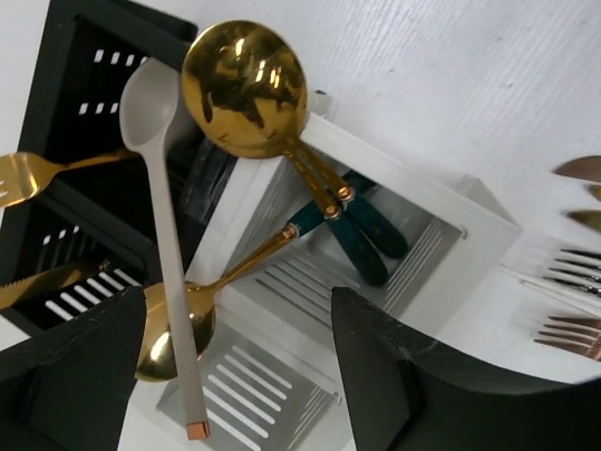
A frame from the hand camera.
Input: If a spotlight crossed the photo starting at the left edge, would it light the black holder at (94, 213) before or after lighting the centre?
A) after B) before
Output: B)
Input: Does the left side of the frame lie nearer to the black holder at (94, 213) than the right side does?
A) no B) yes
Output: B)
